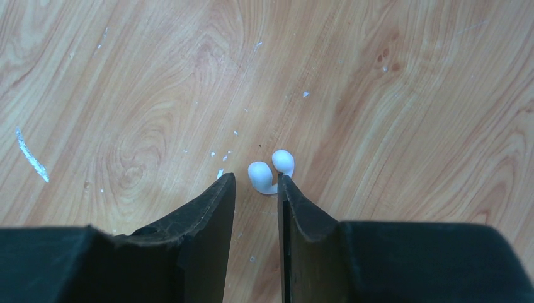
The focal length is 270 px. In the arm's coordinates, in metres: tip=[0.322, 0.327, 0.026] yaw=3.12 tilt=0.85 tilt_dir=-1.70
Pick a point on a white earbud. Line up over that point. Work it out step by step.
White earbud: at (260, 173)
Going straight down, the gripper lands at: (252, 181)
Error right in the image ~ 0.004 m
Error up in the image ~ 0.004 m
Image right, in the arm's axes = (cos(yaw), sin(yaw)) = (cos(3.12), sin(3.12)) = (-1.000, 0.022)
Image up, in the arm's axes = (-sin(yaw), cos(yaw)) = (-0.022, -1.000)
Move = error right * image right + error up * image up = 0.004 * (-1.000, 0.022) + 0.004 * (-0.022, -1.000) = (-0.004, -0.004) m
New position = tip + move = (0.322, 0.327) + (-0.004, -0.004) = (0.318, 0.323) m
Length of the move = sqrt((-0.004)**2 + (-0.004)**2) = 0.006 m
Lined up before the move (within 0.02 m)? 0.006 < 0.02, so yes
